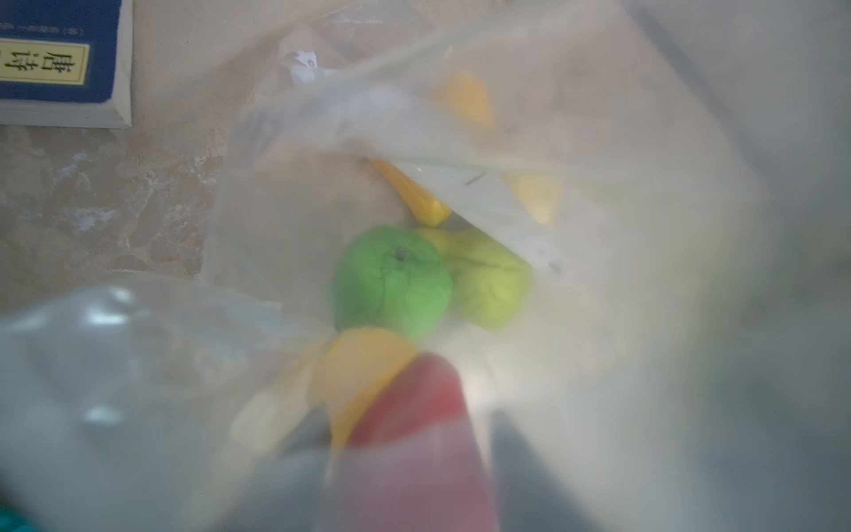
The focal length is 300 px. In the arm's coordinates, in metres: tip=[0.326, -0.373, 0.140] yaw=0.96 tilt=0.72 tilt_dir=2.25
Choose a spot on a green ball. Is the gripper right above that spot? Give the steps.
Green ball: at (392, 281)
Spot straight below the gripper: (363, 373)
Gap right in the picture ≈ 0.007 m
Gap up in the picture ≈ 0.053 m
Picture right, in the arm's axes = (cos(yaw), sin(yaw)) = (cos(0.96), sin(0.96)) = (0.574, 0.819)
Picture up, in the arm's axes = (-sin(yaw), cos(yaw)) = (-0.819, 0.574)
Move = gap right × picture right + gap up × picture up = 0.007 × (0.574, 0.819) + 0.053 × (-0.819, 0.574) = (-0.039, 0.036) m
Goal = tip + move = (0.326, -0.373) + (-0.039, 0.036) = (0.287, -0.337) m
Distance to move = √((-0.039)² + 0.036²) = 0.053 m
Lined up (within 0.02 m)? 0.053 ≥ 0.02, so no
